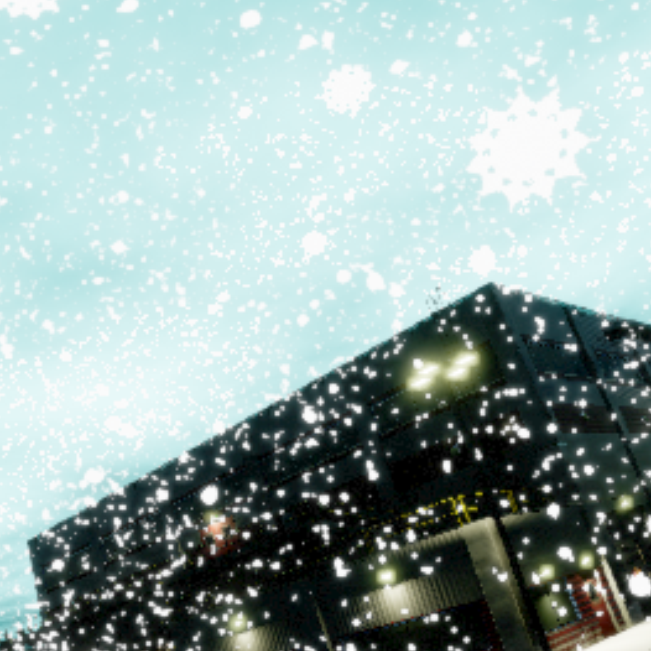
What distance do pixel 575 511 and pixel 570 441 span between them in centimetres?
374

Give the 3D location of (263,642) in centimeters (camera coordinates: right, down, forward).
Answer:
(-268, 1335, 3205)

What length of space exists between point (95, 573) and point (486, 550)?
114 ft

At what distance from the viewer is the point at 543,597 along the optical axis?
27.8m

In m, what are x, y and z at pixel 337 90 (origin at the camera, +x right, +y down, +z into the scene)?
(0.02, -0.81, 2.91)

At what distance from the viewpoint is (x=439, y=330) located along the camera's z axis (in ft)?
117

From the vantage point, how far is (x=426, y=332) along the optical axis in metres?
38.3

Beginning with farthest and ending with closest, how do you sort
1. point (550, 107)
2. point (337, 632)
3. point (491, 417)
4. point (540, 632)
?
1. point (491, 417)
2. point (337, 632)
3. point (540, 632)
4. point (550, 107)

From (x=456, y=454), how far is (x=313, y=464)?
8.47 meters

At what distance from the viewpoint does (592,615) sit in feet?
97.5

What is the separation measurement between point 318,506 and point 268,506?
3.30 metres

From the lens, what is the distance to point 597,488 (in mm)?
35391

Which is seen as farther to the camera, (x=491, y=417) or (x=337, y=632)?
(x=491, y=417)

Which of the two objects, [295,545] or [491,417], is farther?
[295,545]

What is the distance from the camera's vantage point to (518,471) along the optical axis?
3485 cm

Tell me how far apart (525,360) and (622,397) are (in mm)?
10555

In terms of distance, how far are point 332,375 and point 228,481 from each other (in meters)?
9.67

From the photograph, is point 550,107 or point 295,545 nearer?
point 550,107

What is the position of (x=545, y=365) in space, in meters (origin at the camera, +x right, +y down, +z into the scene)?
(9.70, 2.05, 37.87)

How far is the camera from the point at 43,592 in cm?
5543

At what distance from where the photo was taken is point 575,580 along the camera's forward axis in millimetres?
29947

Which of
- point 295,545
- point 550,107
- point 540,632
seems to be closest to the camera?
point 550,107

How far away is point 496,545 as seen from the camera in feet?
86.6
